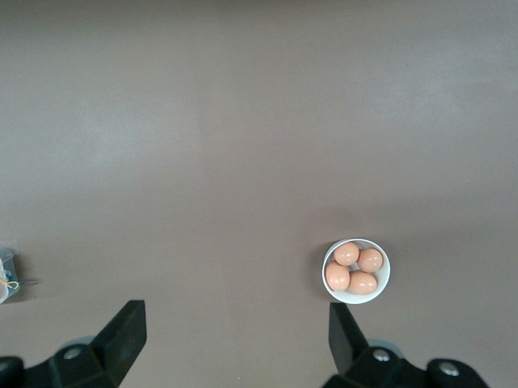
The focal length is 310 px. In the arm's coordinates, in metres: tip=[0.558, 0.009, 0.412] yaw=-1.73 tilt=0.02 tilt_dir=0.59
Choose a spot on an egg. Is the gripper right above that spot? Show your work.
Egg: pixel (337, 274)
Going straight down, the gripper lands at: (256, 205)
Error right in the image ≈ 0.140 m
Error up in the image ≈ -0.117 m
Image right, in the arm's axes = (cos(yaw), sin(yaw)) = (cos(-1.73), sin(-1.73)) = (-0.159, -0.987)
Image up, in the arm's axes = (-sin(yaw), cos(yaw)) = (0.987, -0.159)
Move = error right * image right + error up * image up = 0.140 * (-0.159, -0.987) + (-0.117) * (0.987, -0.159) = (-0.138, -0.120) m
New position = tip + move = (0.558, 0.009) + (-0.138, -0.120) = (0.420, -0.111) m
Length of the move = sqrt((-0.138)^2 + (-0.120)^2) = 0.183 m
Lined up (within 0.02 m)? 0.183 >= 0.02, so no
